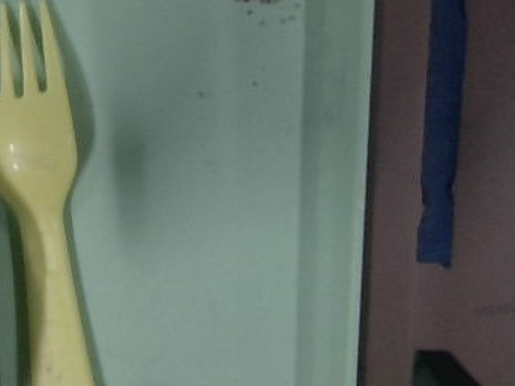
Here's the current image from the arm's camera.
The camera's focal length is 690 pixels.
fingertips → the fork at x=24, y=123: 76 mm
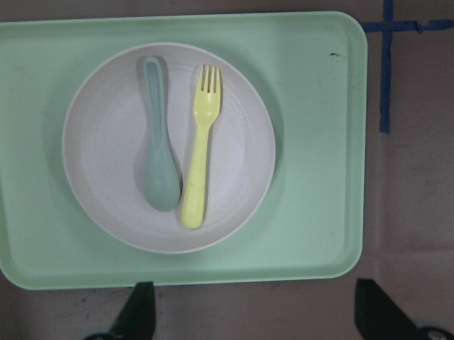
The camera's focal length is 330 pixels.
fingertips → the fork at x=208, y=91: 211 mm
